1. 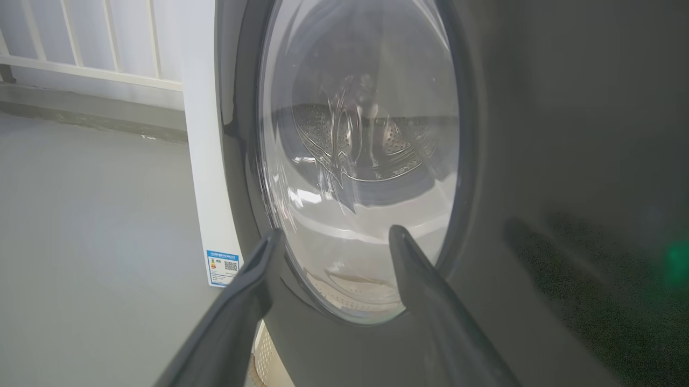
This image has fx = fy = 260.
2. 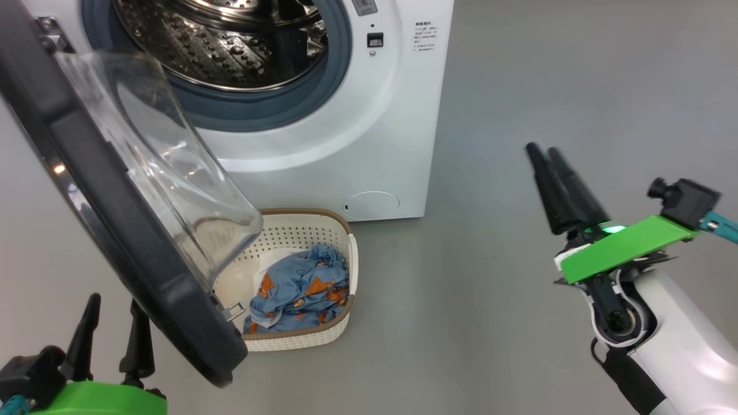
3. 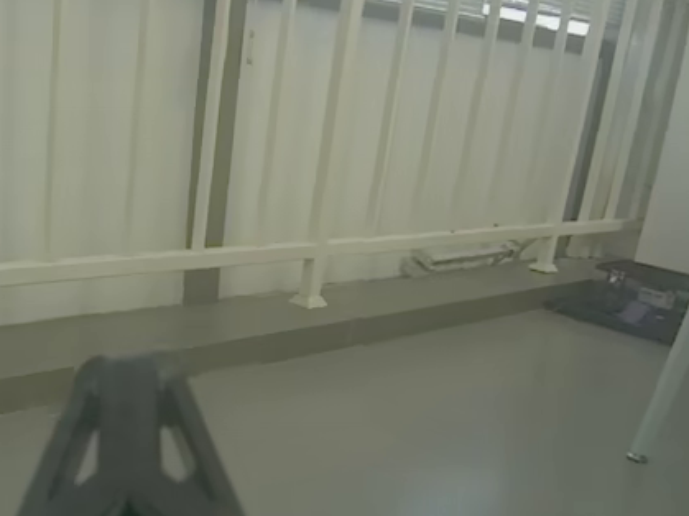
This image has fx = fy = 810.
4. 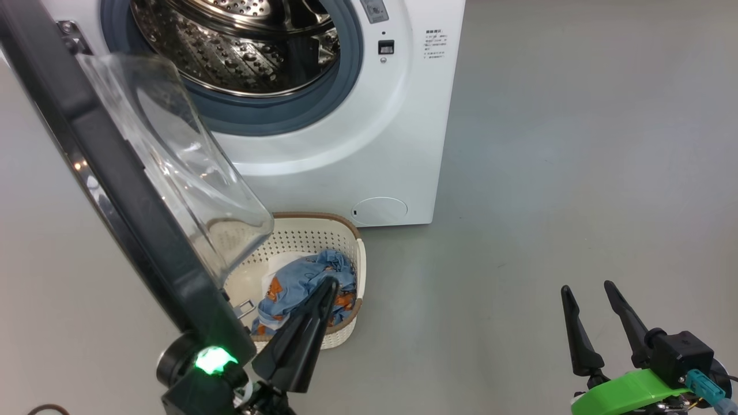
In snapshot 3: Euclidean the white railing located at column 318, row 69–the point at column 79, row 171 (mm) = 604
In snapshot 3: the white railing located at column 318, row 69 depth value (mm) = 1799
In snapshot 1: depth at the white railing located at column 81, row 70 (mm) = 1058
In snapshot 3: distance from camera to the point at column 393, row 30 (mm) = 1931
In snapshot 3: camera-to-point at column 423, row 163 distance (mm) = 2167
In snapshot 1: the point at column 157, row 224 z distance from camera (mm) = 737
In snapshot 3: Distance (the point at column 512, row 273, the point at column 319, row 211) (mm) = 850
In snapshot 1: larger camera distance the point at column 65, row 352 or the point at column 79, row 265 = point at column 79, row 265
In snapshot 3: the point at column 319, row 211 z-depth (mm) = 1895
